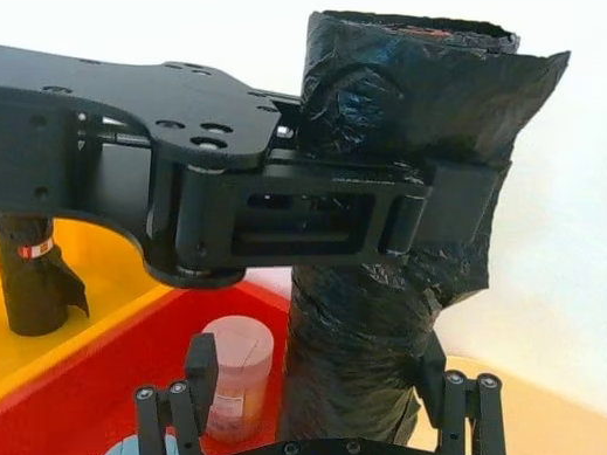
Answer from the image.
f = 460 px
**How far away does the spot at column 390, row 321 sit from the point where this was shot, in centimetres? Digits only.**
12.3

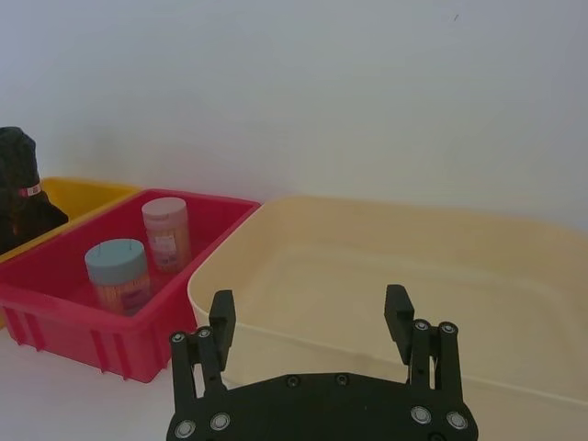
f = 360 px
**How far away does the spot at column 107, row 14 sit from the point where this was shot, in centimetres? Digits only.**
44.3

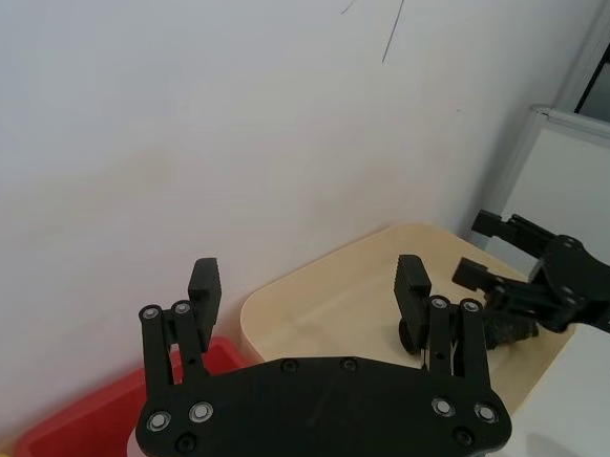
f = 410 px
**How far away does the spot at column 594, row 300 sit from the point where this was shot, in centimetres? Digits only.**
25.4

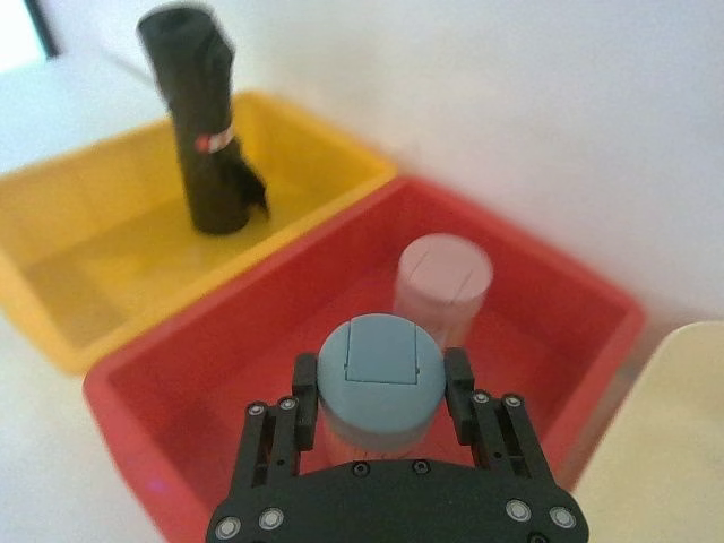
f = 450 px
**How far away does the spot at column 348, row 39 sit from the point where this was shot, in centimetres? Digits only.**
32.7

